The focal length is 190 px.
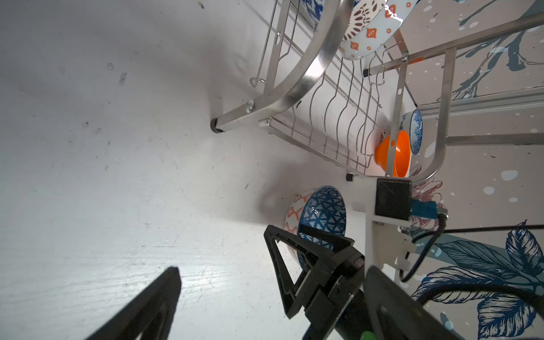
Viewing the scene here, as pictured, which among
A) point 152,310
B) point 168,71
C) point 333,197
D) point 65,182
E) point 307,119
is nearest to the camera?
point 152,310

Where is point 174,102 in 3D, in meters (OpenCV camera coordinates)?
(-0.095, -0.058, 0.189)

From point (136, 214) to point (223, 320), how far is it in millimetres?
165

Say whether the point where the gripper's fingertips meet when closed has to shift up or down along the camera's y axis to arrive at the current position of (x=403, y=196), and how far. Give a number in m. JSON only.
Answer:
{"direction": "up", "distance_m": 0.028}

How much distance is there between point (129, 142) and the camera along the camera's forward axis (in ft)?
0.549

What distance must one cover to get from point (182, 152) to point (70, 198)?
88mm

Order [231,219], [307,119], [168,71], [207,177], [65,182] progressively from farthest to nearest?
1. [307,119]
2. [231,219]
3. [207,177]
4. [168,71]
5. [65,182]

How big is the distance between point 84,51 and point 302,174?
27.6 centimetres

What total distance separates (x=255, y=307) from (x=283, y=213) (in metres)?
0.128

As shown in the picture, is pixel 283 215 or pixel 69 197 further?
pixel 283 215

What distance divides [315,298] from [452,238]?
2.411 ft

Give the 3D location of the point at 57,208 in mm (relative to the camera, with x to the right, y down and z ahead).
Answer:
(-159, 30, 142)

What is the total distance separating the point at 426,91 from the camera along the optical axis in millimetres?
685

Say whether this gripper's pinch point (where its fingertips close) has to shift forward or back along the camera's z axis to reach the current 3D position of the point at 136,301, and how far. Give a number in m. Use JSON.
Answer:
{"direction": "back", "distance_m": 0.023}

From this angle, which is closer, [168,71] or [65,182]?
[65,182]

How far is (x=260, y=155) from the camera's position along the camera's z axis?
0.851ft

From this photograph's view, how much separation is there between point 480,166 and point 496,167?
0.112 feet

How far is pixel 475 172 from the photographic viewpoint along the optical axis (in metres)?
0.622

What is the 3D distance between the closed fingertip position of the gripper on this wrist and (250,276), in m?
0.190

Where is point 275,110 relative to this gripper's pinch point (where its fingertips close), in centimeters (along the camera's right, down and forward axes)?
(0.4, -8.7, 4.0)

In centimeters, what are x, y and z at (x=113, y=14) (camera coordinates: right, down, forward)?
(-12.9, -11.5, 15.6)

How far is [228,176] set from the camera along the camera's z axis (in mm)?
231

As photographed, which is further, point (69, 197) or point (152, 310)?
point (69, 197)

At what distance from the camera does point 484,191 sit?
598 millimetres

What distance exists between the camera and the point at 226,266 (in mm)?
235

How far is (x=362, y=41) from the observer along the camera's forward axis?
0.223m

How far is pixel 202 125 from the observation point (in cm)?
20.7
